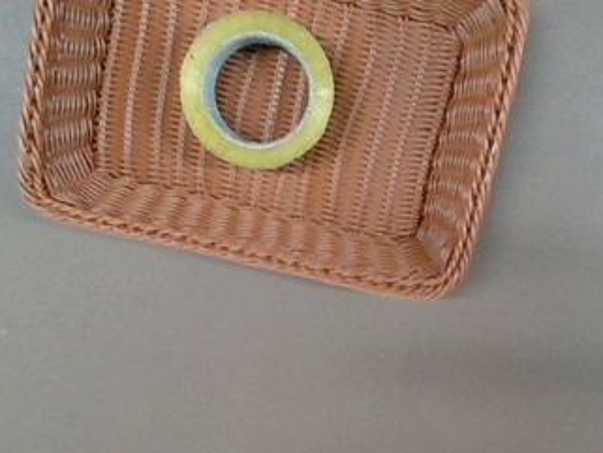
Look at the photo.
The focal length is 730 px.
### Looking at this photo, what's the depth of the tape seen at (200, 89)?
0.564m.

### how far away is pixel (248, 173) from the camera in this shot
0.612m.

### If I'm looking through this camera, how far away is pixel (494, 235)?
0.610m.

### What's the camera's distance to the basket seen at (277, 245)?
0.577m.

